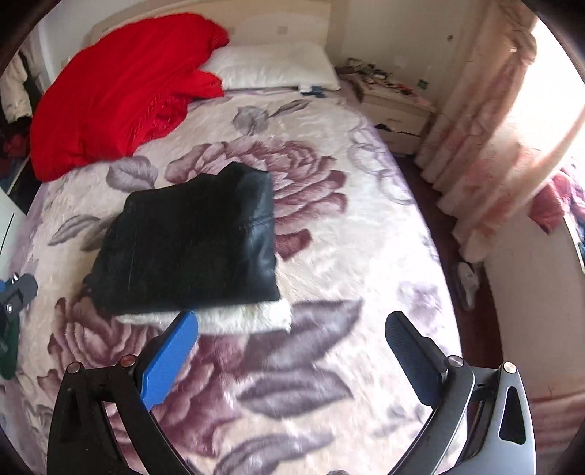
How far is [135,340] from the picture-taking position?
371mm

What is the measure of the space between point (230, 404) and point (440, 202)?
145.7 centimetres

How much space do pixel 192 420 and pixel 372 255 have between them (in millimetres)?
536

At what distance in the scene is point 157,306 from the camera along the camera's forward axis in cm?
28.7

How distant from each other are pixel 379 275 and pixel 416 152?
132.5cm

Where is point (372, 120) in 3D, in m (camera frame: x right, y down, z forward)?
(0.522, -0.725, 1.120)

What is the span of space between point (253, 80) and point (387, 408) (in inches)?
48.35

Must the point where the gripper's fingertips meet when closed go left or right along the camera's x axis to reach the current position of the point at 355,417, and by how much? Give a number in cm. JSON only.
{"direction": "right", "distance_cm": 14.1}

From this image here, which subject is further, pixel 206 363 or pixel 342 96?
pixel 342 96

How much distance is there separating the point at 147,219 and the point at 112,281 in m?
0.12

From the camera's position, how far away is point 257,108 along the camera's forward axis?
30.12 inches

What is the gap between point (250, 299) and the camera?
315 millimetres

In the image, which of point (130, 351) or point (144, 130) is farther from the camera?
point (144, 130)

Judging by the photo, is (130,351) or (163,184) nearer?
(130,351)

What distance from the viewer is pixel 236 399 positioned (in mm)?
344

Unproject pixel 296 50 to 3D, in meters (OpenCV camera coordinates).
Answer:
(0.067, -1.027, 0.876)

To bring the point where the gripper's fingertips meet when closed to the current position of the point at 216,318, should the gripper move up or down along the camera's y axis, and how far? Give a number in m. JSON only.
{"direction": "down", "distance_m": 0.087}

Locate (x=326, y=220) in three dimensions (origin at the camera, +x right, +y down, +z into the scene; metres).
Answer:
(0.104, -0.055, 0.544)

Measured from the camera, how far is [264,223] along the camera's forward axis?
329 mm

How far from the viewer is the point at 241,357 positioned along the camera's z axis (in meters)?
0.39

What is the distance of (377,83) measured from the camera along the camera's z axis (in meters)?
1.01

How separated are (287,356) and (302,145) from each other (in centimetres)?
59.7

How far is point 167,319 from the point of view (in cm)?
33.1

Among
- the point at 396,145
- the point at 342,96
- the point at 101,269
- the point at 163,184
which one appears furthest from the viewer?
the point at 396,145

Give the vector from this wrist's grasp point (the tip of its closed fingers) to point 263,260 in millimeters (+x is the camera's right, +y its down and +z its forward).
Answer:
(-30, -11, 190)

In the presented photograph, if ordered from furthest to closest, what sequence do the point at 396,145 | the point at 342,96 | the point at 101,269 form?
the point at 396,145
the point at 342,96
the point at 101,269

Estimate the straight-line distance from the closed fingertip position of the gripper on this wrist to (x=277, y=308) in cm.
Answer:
26.5
